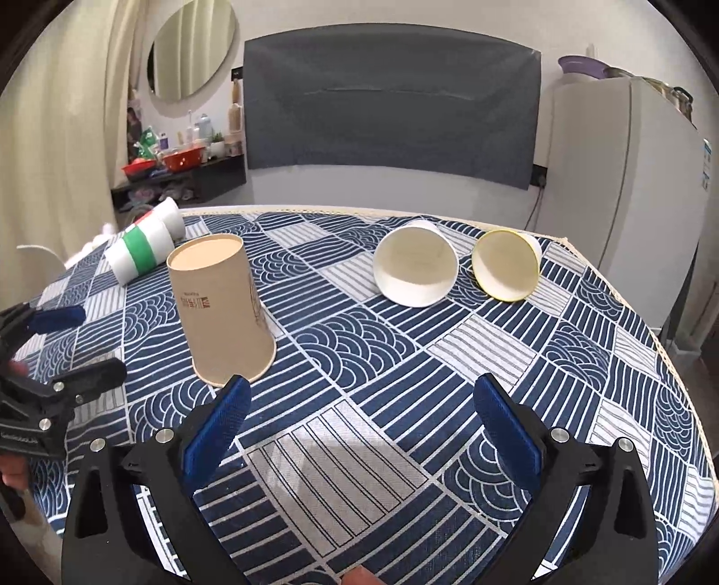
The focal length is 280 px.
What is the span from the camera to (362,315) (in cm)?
24.0

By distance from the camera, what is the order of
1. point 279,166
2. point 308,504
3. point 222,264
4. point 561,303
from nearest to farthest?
point 308,504
point 222,264
point 561,303
point 279,166

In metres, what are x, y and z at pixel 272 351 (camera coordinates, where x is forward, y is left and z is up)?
(0.193, 0.063, -0.039)

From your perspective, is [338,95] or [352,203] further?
[352,203]

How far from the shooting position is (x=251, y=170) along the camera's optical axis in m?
1.036

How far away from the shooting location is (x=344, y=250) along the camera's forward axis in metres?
0.343

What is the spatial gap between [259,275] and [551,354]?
303mm

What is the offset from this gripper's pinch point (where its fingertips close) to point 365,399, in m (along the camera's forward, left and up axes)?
(0.039, -0.003, -0.027)

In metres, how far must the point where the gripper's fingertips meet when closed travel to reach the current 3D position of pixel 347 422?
0.046

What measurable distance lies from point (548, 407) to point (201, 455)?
0.208 m

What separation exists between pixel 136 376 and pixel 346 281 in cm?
22.1

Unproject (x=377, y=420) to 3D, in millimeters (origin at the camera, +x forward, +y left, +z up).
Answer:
(155, -11, -73)

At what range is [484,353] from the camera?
0.664ft

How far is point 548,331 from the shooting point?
0.733ft

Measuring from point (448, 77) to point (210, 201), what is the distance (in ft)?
3.733

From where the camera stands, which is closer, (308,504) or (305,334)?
(308,504)

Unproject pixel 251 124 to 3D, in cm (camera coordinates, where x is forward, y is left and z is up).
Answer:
(91.8, 44.4, 71.8)

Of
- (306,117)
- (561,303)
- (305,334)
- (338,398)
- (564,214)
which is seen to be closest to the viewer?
(338,398)

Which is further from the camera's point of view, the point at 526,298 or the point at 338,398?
the point at 526,298

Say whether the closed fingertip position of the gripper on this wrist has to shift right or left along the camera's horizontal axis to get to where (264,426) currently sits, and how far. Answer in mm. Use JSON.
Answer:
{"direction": "left", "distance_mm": 58}

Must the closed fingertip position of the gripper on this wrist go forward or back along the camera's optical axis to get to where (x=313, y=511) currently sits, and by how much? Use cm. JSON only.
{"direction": "back", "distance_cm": 2.2}

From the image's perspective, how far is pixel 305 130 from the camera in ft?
2.976

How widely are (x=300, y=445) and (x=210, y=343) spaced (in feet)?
0.267

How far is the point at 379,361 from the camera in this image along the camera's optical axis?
196mm

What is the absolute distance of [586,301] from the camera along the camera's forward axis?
0.263 meters

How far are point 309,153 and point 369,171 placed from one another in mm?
245

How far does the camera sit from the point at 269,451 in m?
0.134
